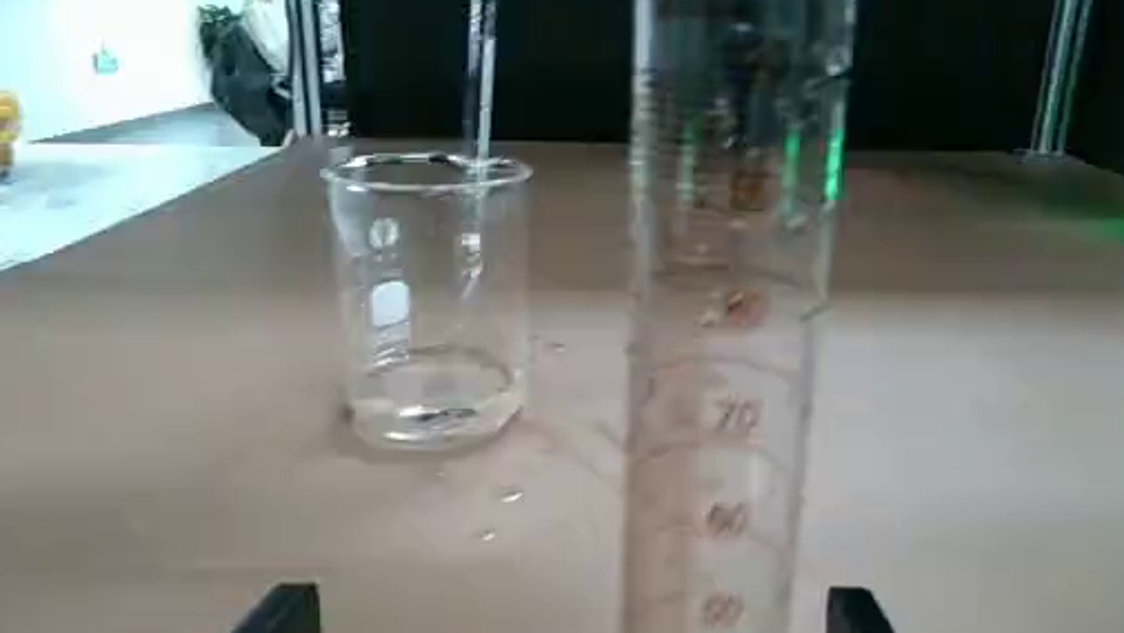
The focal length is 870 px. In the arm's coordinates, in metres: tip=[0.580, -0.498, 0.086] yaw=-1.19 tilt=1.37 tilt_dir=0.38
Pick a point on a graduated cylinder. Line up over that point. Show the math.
Graduated cylinder: pixel (743, 332)
Spot straight below the gripper: below the picture
Gap right in the picture: about 0.026 m
Gap up in the picture: about -0.011 m (as if seen from straight overhead; perspective puts the point's pixel above the landing spot)
Picture right, in the arm's axes = (cos(yaw), sin(yaw)) = (cos(-1.19), sin(-1.19)) = (0.372, -0.928)
Picture up, in the arm's axes = (-sin(yaw), cos(yaw)) = (0.928, 0.372)
Move = gap right * picture right + gap up * picture up = 0.026 * (0.372, -0.928) + (-0.011) * (0.928, 0.372) = (-0.001, -0.028) m
Target = tip + move = (0.580, -0.498) + (-0.001, -0.028) = (0.579, -0.526) m
Length of the move = sqrt((-0.001)^2 + (-0.028)^2) = 0.028 m
Lined up already (within 0.02 m)? 0.028 >= 0.02, so no
